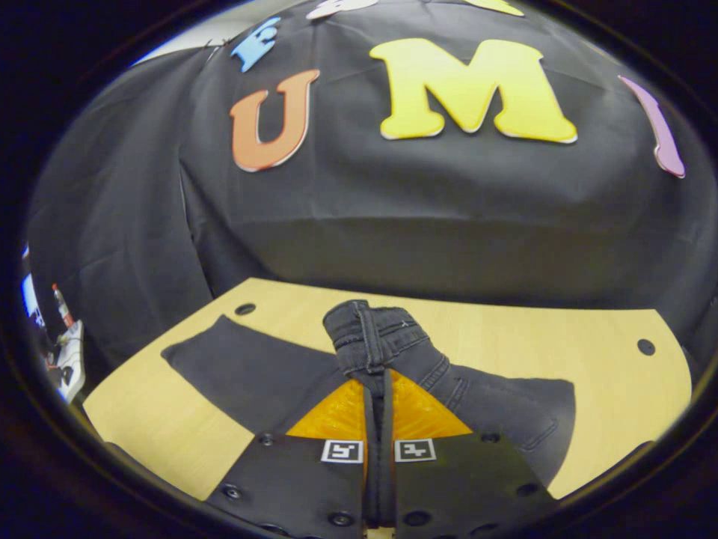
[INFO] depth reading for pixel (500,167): 32.7 cm
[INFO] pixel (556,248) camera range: 34.0 cm
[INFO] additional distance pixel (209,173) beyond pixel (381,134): 16.4 cm
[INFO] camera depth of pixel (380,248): 49.9 cm
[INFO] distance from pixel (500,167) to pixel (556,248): 20.2 cm
